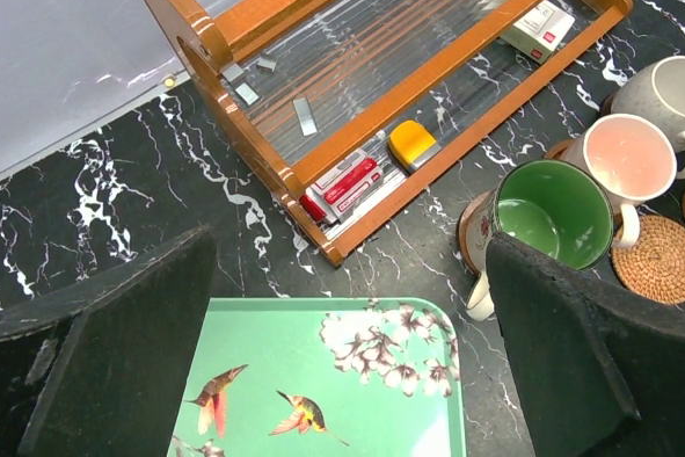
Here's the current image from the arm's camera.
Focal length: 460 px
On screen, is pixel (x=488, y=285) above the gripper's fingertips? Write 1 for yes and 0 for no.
0.

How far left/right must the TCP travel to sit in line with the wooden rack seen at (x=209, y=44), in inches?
Approximately 2.8 inches to the left.

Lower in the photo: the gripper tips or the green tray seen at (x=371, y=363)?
In the photo, the green tray seen at (x=371, y=363) appears lower than the gripper tips.

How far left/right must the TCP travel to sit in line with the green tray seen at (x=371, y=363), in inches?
Approximately 0.7 inches to the right.

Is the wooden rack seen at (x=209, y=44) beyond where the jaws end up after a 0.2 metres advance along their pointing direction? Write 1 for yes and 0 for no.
0

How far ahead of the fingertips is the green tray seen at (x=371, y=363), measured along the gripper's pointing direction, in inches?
Roughly 2.8 inches ahead of the tips.

